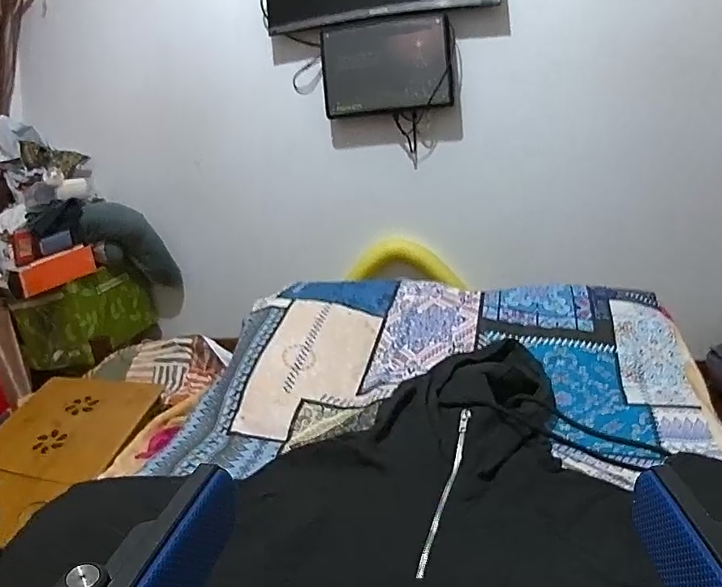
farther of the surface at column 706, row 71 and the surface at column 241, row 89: the surface at column 241, row 89
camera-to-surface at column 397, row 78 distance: 1.39 m
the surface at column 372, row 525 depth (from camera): 0.42 m
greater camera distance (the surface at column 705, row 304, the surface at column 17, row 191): the surface at column 17, row 191
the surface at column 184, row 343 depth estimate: 1.21 m
